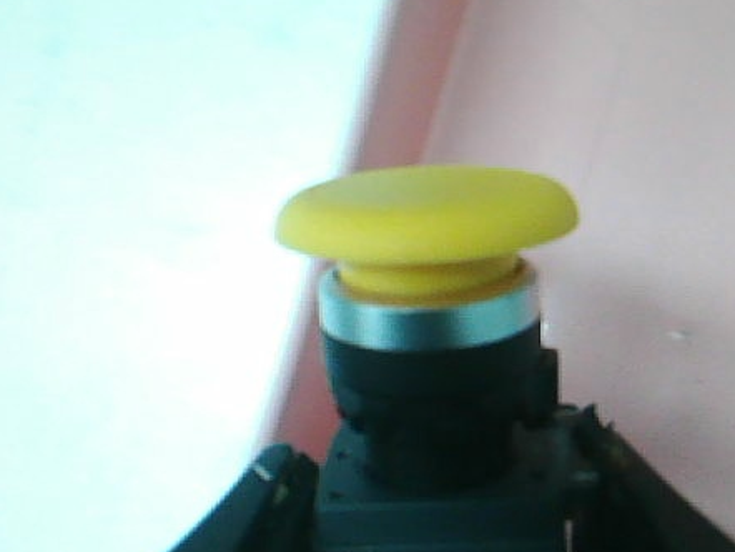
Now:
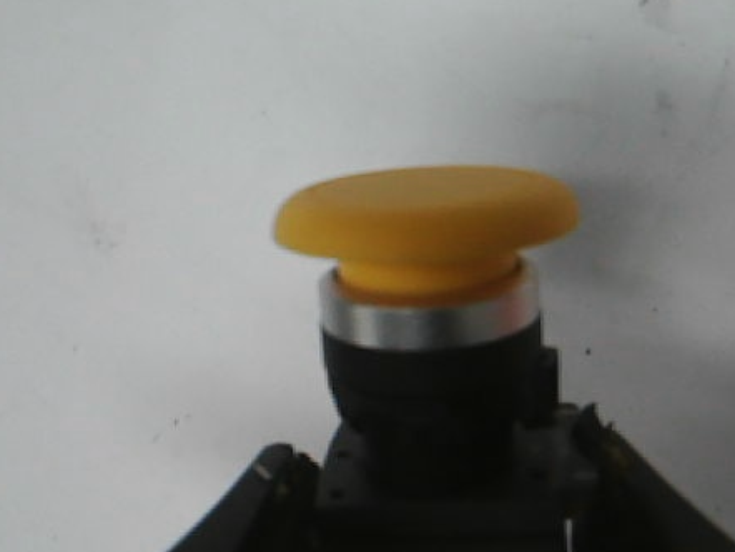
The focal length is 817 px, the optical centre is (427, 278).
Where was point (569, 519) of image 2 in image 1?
on the gripper
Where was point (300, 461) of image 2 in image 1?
on the gripper
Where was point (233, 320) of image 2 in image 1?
out of view
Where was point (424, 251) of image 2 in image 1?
moved
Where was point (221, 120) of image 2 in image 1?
out of view
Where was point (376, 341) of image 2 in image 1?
moved
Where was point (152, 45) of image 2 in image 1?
out of view
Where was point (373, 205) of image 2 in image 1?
moved
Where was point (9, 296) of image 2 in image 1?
out of view
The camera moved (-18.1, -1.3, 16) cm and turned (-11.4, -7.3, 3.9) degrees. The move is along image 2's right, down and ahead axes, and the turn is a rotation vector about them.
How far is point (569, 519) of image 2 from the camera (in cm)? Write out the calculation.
In image 1: it moves with the camera, so can't triangulate
Estimated depth ≈ 10.2 cm
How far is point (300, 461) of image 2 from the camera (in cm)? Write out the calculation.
In image 1: it moves with the camera, so can't triangulate
Estimated depth ≈ 10.4 cm
